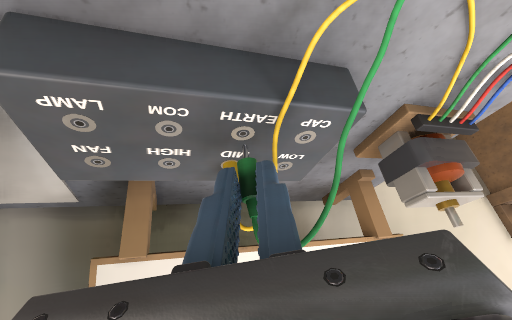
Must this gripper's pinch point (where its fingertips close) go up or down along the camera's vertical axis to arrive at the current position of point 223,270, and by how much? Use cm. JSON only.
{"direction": "down", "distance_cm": 1.7}

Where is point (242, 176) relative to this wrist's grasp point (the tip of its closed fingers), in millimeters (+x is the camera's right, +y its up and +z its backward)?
(-4, 1, 1)

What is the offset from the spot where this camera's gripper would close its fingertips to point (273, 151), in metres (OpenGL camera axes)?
(0.016, 0.017, -0.011)

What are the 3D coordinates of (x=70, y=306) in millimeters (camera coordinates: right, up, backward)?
(-46, -36, -63)

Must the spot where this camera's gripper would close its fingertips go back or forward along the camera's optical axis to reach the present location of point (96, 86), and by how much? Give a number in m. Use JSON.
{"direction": "back", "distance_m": 0.029}

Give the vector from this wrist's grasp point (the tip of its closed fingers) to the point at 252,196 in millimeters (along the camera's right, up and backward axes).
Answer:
(2, -10, 8)

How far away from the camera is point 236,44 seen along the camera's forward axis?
16.3 centimetres

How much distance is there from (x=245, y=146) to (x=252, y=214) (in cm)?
4.6

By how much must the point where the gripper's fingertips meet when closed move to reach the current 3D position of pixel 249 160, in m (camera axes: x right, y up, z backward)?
(0.000, 0.011, -0.003)

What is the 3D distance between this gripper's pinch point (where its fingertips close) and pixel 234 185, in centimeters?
1.8

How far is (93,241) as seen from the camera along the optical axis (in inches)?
13.78

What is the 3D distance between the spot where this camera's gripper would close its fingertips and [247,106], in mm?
43

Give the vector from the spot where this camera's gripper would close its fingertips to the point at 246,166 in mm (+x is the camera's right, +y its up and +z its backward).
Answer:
(-1, 7, -1)

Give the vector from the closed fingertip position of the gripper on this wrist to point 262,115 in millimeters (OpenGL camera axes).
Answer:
(9, 39, -6)

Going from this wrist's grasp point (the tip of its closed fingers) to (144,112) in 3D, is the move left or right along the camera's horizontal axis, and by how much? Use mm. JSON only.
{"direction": "left", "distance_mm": 59}

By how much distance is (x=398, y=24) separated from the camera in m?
0.166

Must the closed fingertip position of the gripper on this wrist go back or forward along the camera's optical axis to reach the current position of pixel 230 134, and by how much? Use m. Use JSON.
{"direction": "forward", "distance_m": 0.019}

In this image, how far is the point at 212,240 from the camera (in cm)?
9.2
